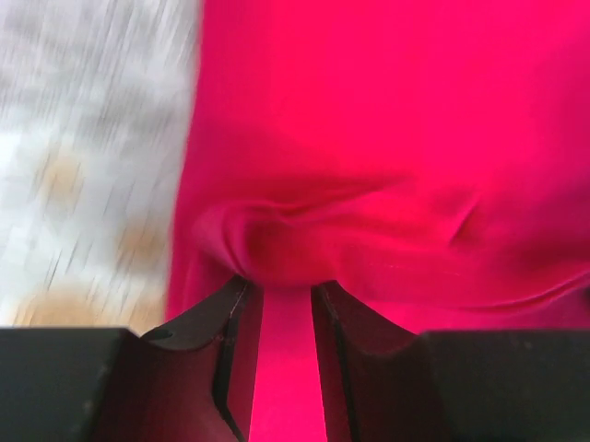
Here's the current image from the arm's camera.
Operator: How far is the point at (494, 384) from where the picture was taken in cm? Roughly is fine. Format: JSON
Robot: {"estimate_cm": 3}
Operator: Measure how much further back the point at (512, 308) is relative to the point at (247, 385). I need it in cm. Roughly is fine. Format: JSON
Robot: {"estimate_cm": 5}
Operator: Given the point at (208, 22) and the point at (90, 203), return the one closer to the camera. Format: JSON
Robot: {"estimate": "point at (208, 22)"}
